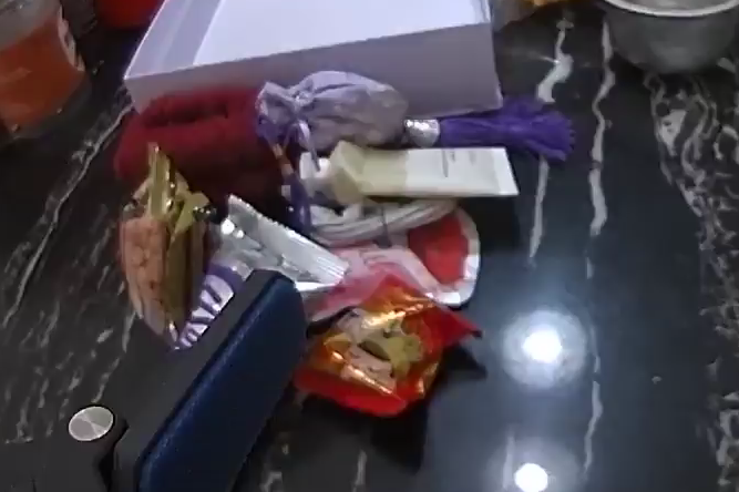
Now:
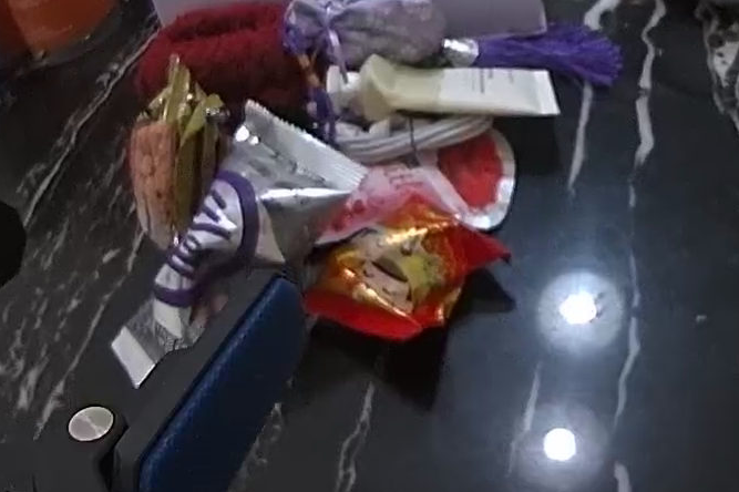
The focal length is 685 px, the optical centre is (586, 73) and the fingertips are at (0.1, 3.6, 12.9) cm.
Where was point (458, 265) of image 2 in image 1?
[434, 342]
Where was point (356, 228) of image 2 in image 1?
[338, 308]
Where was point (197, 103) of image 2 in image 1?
[184, 201]
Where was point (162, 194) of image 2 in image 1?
[155, 284]
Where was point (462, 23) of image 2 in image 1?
[422, 103]
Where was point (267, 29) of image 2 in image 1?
[239, 116]
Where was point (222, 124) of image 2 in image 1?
[208, 219]
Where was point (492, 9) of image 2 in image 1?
[450, 87]
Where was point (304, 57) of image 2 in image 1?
[276, 145]
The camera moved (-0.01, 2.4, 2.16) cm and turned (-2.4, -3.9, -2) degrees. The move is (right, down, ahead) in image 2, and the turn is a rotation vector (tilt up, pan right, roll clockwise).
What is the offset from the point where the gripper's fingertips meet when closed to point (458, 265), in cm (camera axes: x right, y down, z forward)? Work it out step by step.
Match in image 1: (434, 342)
Lens distortion: too large to triangulate
Depth: about 23.1 cm
Right of the camera: about -4.5 cm
Down from the camera: about 6.7 cm
From the fingertips = (right, down, depth) - fingertips = (-4.5, 6.7, 23.1) - (0.1, 3.6, 12.9) = (-4.6, 3.1, 10.2) cm
Between the fingers? no
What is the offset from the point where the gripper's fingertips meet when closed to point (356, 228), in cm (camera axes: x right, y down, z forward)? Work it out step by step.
Match in image 1: (338, 308)
Lens distortion: too large to triangulate
Depth: about 25.6 cm
Right of the camera: about -9.1 cm
Down from the camera: about 6.2 cm
From the fingertips = (right, down, depth) - fingertips = (-9.1, 6.2, 25.6) - (0.1, 3.6, 12.9) = (-9.2, 2.6, 12.7) cm
Between the fingers? no
